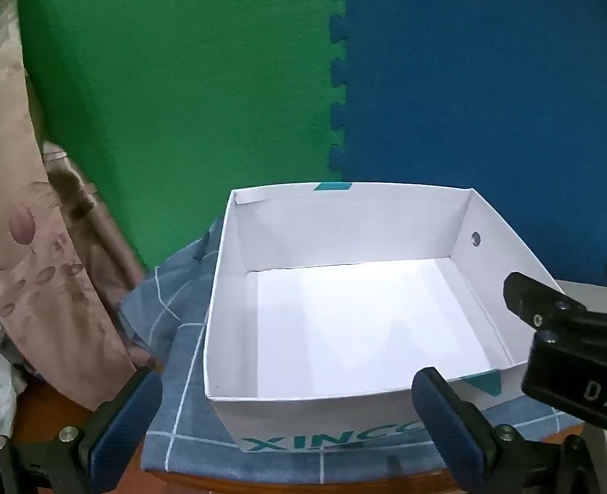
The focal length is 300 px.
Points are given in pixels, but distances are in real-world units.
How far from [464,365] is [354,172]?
1.154 feet

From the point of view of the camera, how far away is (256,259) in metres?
0.350

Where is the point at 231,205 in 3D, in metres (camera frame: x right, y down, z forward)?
(-0.069, -0.041, 0.283)

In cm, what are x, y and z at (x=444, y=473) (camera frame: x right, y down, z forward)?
(12.2, 18.0, 17.1)

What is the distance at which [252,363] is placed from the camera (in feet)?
0.858

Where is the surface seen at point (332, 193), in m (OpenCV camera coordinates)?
(0.031, -0.057, 0.312)

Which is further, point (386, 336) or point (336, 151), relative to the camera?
point (336, 151)

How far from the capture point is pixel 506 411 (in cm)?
20.5

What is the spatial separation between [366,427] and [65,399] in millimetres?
951

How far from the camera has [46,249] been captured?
0.406 meters

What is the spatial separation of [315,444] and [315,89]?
0.455 meters

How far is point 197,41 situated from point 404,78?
320 mm

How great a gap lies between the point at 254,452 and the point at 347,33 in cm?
50.7

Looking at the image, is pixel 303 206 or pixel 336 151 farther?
pixel 336 151

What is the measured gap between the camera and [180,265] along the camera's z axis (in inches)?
21.01

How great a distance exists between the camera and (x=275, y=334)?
0.289 meters

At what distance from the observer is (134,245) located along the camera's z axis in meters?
0.595

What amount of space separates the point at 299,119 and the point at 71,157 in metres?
0.507

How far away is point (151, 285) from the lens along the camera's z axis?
505 mm

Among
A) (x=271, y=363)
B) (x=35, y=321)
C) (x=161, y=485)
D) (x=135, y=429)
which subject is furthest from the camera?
(x=161, y=485)

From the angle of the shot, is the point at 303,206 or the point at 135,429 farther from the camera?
the point at 303,206

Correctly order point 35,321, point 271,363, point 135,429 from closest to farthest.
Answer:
point 135,429 → point 271,363 → point 35,321

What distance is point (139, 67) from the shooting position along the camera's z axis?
1.282ft
